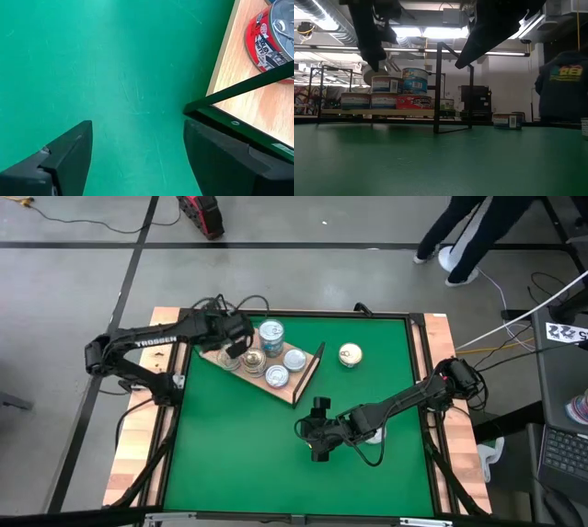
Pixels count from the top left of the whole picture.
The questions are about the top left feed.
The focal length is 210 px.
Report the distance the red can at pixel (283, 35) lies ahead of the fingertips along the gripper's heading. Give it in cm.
9.6 cm.
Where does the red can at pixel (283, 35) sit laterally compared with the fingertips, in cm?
Right by 13.6 cm.
